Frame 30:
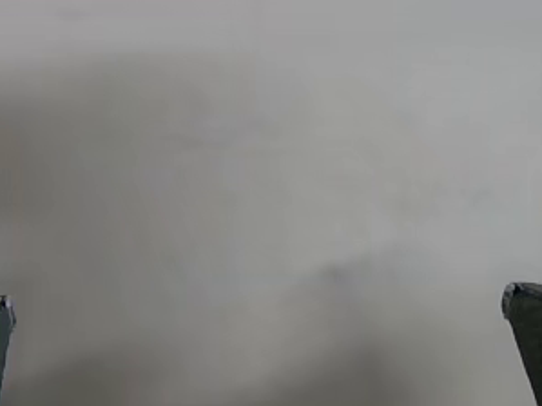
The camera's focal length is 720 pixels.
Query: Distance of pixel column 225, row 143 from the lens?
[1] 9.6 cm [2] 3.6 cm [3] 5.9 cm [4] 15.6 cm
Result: [4] 15.6 cm
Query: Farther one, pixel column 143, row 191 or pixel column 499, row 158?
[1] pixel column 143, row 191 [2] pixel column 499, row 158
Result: [2] pixel column 499, row 158
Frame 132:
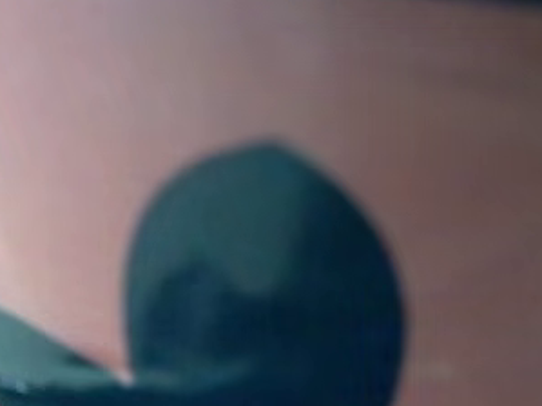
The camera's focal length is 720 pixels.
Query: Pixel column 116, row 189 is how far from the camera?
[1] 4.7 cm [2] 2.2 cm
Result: [1] 4.7 cm
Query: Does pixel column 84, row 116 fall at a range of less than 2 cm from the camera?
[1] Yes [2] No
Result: [2] No
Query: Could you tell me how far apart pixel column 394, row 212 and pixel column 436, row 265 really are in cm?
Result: 0.5 cm
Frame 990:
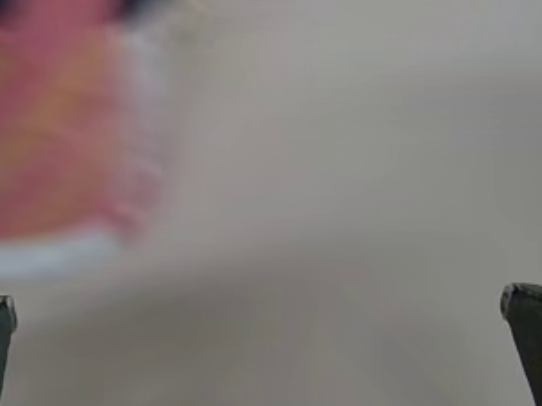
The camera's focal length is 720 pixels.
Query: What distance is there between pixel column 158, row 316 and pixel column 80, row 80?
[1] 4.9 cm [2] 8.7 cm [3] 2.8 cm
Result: [1] 4.9 cm
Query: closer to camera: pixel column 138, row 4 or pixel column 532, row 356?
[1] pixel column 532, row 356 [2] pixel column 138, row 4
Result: [1] pixel column 532, row 356
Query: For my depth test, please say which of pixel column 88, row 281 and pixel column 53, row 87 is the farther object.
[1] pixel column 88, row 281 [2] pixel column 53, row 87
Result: [1] pixel column 88, row 281
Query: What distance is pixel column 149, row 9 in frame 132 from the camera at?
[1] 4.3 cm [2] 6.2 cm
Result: [1] 4.3 cm
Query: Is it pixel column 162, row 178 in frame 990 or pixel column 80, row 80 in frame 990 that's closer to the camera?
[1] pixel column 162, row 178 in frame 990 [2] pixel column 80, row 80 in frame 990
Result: [2] pixel column 80, row 80 in frame 990
